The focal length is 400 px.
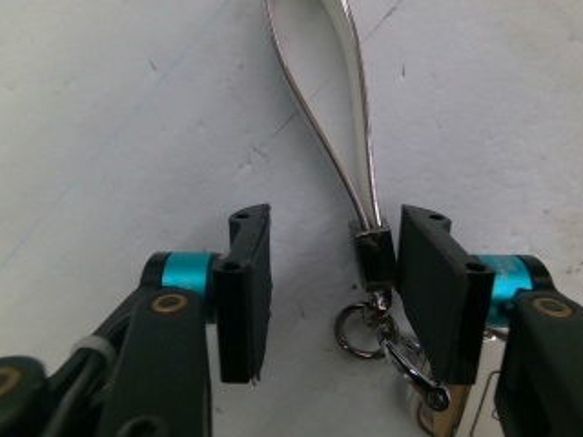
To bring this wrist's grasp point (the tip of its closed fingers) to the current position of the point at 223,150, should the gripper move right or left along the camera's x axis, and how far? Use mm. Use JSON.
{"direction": "left", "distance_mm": 31}

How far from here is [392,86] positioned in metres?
0.11

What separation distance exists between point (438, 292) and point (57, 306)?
0.355ft

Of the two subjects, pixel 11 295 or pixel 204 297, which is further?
pixel 11 295

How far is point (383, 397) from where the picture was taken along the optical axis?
0.383 ft

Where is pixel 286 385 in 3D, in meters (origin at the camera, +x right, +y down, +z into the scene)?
(-0.001, 0.050, 0.118)

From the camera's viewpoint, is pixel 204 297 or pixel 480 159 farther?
pixel 480 159

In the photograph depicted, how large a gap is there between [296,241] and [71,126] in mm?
73

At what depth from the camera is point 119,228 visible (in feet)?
0.38

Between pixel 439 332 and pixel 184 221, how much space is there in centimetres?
7.5

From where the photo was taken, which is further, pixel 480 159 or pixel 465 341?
pixel 480 159

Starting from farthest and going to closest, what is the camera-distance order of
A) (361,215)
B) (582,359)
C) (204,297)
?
(361,215) → (204,297) → (582,359)

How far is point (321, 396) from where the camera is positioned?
11.7 centimetres

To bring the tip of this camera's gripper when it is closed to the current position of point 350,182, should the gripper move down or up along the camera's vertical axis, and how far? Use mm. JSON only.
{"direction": "up", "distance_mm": 17}

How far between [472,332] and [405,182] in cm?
5.4

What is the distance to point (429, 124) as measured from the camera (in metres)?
0.11

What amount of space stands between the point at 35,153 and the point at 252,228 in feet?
0.25

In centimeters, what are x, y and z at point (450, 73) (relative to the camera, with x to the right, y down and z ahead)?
(4.5, -4.1, 11.0)

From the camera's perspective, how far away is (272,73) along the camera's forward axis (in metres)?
0.11

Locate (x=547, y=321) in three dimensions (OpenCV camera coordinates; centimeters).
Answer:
(4.1, 1.6, 6.2)

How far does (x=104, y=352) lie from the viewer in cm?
6.4

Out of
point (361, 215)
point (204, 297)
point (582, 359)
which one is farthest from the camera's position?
point (361, 215)

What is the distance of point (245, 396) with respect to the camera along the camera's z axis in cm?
11.8

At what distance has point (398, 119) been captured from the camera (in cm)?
11.1

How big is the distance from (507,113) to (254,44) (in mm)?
74

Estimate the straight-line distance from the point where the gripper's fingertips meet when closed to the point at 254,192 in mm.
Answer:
27

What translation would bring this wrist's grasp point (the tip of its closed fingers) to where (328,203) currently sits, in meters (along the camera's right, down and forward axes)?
(-0.001, -0.012, 0.000)
